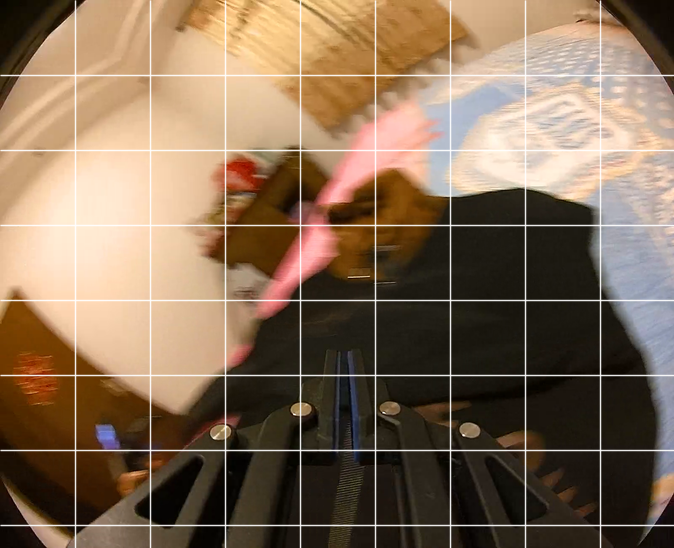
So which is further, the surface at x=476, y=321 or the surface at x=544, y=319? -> the surface at x=476, y=321
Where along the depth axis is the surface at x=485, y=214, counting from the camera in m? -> 0.21 m
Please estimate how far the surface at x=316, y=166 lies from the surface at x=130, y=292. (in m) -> 1.81 m
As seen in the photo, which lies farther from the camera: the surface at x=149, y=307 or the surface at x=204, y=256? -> the surface at x=204, y=256
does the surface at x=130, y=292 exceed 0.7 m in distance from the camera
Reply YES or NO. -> YES
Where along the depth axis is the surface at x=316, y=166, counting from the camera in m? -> 2.09 m
